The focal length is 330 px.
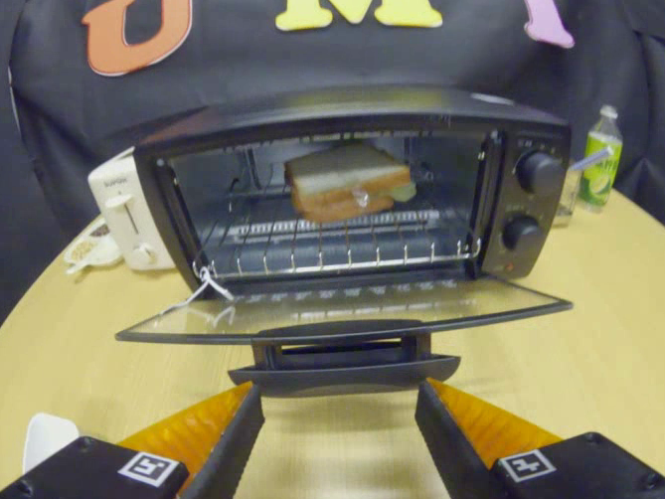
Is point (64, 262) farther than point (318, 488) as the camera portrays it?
Yes

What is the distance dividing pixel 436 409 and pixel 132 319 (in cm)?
31.4

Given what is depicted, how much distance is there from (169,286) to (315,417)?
241 mm

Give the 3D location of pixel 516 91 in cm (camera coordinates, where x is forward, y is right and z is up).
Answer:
(58.5, 42.2, 43.3)

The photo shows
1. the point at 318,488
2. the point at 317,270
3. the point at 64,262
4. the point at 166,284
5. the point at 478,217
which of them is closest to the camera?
the point at 318,488

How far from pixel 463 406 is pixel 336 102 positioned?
237 mm

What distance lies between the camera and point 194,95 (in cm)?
55.9

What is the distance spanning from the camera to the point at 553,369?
20.3cm

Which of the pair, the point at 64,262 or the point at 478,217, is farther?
the point at 64,262

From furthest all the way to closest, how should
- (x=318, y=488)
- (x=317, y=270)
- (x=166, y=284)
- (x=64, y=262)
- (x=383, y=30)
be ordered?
1. (x=383, y=30)
2. (x=64, y=262)
3. (x=166, y=284)
4. (x=317, y=270)
5. (x=318, y=488)

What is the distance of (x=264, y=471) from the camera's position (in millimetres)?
152

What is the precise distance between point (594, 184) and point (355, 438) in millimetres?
491

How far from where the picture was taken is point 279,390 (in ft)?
0.45

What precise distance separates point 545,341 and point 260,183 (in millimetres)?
422

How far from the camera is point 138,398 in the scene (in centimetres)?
20.6

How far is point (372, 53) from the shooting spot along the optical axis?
21.41 inches

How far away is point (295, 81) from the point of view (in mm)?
566

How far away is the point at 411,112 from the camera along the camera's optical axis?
0.18 metres

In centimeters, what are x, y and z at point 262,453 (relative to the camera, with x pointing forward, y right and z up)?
(16.4, -4.5, -14.7)

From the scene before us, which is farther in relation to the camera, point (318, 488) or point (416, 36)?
point (416, 36)

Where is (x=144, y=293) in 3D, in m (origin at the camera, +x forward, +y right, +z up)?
(0.327, -0.216, -0.054)

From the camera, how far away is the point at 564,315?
252 mm

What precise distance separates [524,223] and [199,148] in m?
0.24
